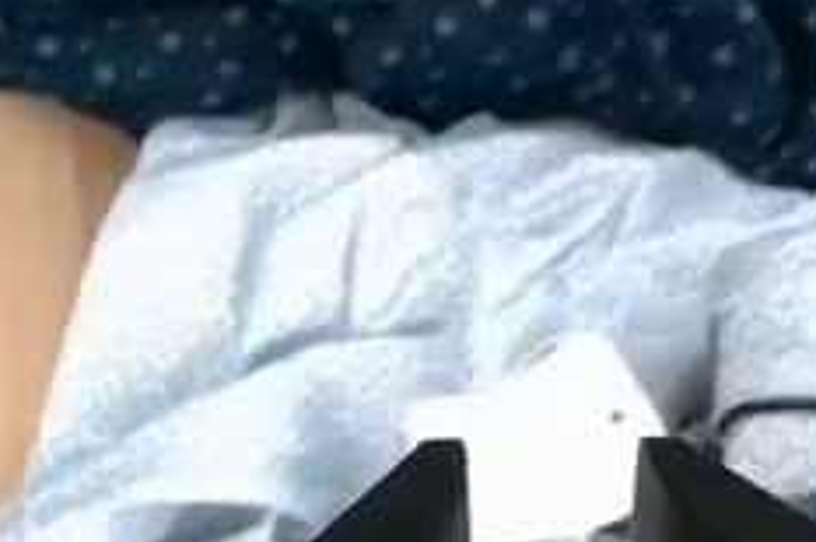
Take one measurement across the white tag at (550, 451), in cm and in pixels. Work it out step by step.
Physical size ≈ 3.5 cm
Edges: (512, 379), (594, 534)
Apparent size = √((594 - 512)² + (534 - 379)²) = 175 px
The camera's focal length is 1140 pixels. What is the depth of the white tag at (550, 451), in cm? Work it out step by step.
Distance from the camera = focal length · physical size / apparent size = 1140 · 3.5 / 175 = 22.8 cm
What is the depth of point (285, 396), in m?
0.255
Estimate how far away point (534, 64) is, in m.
0.282
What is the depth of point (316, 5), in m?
0.275
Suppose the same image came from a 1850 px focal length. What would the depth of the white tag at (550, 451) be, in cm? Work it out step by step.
Distance from the camera = focal length · physical size / apparent size = 1850 · 3.5 / 175 = 37.0 cm
